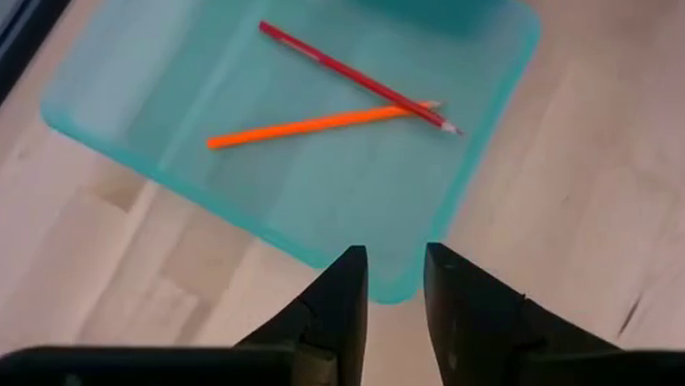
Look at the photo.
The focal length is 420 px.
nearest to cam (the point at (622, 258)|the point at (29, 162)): point at (622, 258)
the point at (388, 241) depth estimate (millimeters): 288
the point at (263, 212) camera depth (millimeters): 301
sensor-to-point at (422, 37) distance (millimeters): 311
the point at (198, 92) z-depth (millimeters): 323
